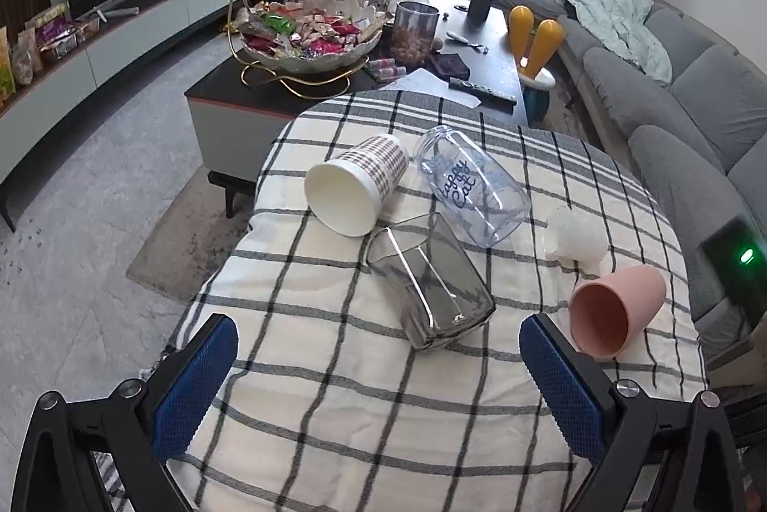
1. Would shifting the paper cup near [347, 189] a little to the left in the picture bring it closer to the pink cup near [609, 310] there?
no
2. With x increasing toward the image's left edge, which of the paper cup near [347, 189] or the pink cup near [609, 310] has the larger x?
the paper cup
